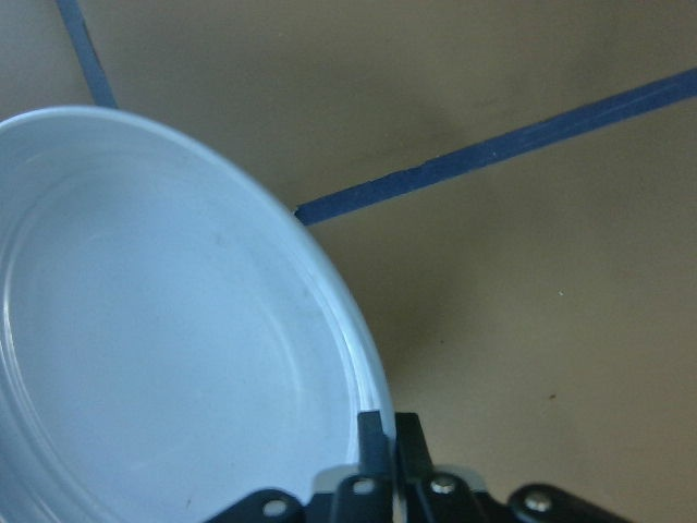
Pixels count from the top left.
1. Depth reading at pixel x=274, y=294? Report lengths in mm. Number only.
194
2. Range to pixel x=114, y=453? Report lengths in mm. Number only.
222
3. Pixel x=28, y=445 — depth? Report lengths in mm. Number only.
222
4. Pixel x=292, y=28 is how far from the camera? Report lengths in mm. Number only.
211
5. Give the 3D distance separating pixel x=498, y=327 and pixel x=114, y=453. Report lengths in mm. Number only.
176
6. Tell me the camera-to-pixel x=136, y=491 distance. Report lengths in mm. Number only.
219
